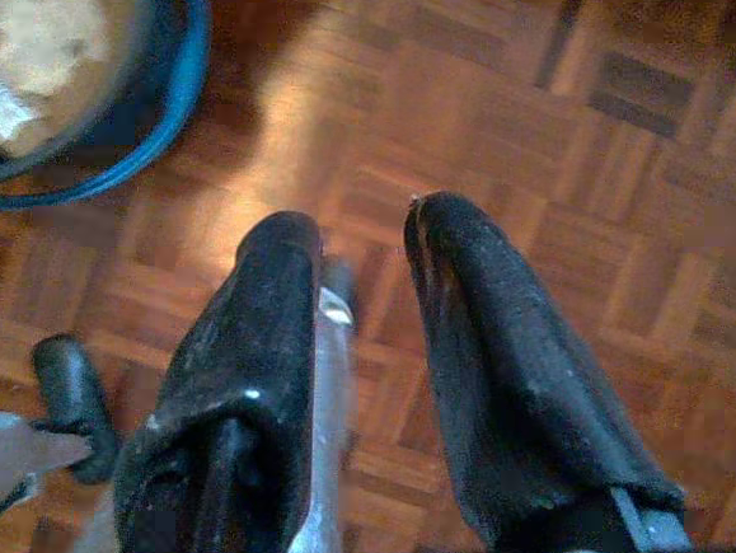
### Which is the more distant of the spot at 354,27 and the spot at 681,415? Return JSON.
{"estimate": "spot at 681,415"}

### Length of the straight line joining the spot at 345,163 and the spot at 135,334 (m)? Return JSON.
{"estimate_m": 0.37}

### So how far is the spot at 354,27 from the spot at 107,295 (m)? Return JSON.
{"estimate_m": 0.48}

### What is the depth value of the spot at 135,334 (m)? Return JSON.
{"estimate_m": 0.69}

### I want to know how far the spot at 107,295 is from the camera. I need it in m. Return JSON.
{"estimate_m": 0.68}

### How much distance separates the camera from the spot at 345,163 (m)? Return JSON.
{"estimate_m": 0.66}

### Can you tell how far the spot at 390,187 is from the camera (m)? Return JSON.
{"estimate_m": 0.67}

